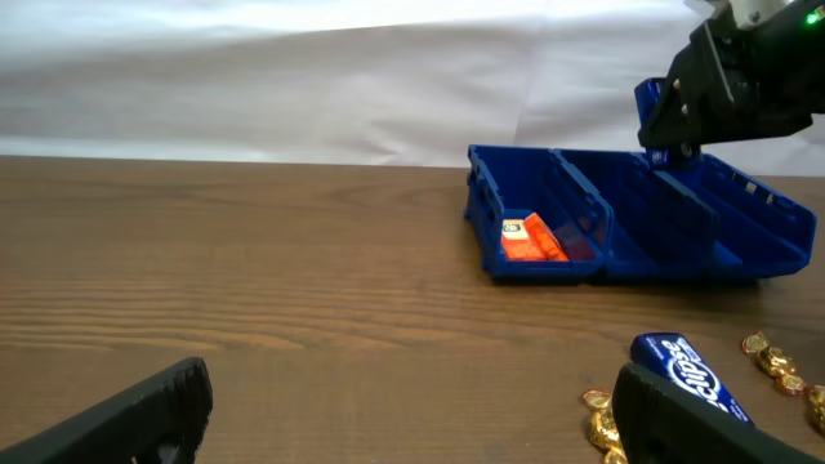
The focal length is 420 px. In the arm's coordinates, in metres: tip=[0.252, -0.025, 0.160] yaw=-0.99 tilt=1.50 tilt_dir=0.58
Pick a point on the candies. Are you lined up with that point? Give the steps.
Candies: pixel (600, 419)
Going straight down, the gripper lands: below the picture
Offset right in the picture ≈ 0.133 m
Offset up in the picture ≈ 0.116 m
Picture right, in the arm's axes = (cos(yaw), sin(yaw)) = (cos(-0.99), sin(-0.99)) = (0.549, -0.836)
Picture up, in the arm's axes = (-sin(yaw), cos(yaw)) = (0.836, 0.549)
Move = offset right · picture right + offset up · picture up = 0.133 · (0.549, -0.836) + 0.116 · (0.836, 0.549) = (0.170, -0.048) m
Target = tip + move = (0.252, -0.025) + (0.170, -0.048) = (0.422, -0.073) m
Length of the move = √(0.170² + (-0.048)²) = 0.177 m
Lined up (within 0.02 m)? 0.177 ≥ 0.02, so no
